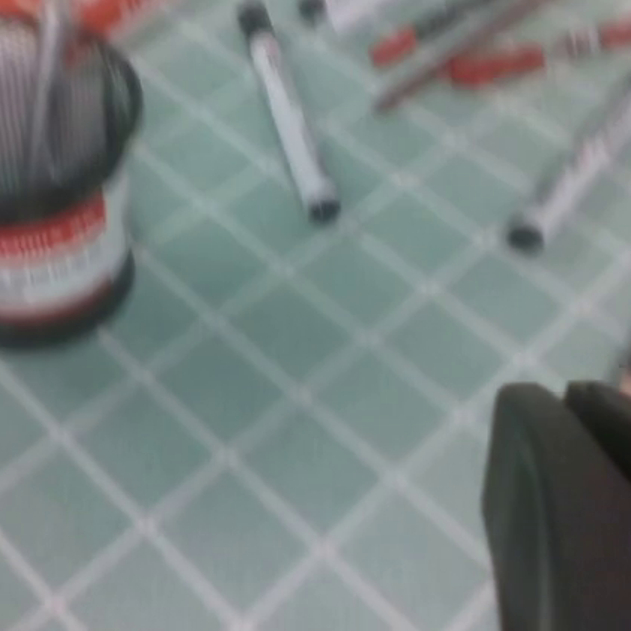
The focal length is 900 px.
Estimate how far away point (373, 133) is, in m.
0.442
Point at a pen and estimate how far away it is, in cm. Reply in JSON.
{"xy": [562, 190], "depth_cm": 41.0}
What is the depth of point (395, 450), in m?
0.339
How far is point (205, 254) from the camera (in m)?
0.390
